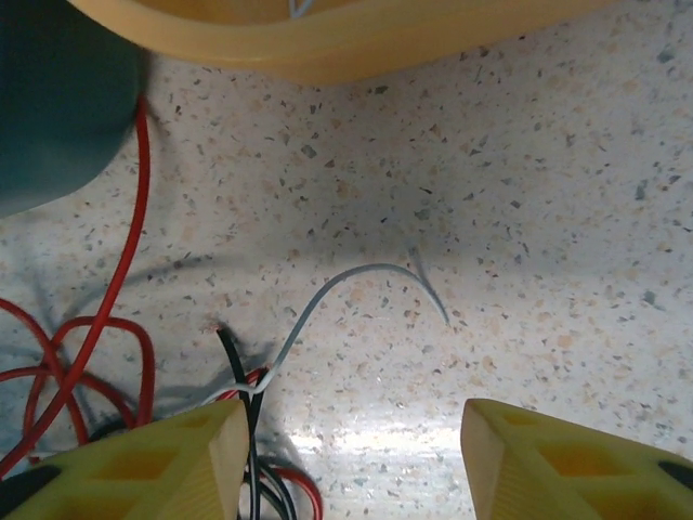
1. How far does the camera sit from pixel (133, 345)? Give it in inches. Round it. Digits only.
6
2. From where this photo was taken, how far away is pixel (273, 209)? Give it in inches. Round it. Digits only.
5
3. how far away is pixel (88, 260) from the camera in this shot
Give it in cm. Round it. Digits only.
15
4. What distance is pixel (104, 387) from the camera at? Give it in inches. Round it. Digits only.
6
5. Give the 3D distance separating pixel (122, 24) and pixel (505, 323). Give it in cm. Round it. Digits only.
12
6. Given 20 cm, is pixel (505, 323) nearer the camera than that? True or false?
True.
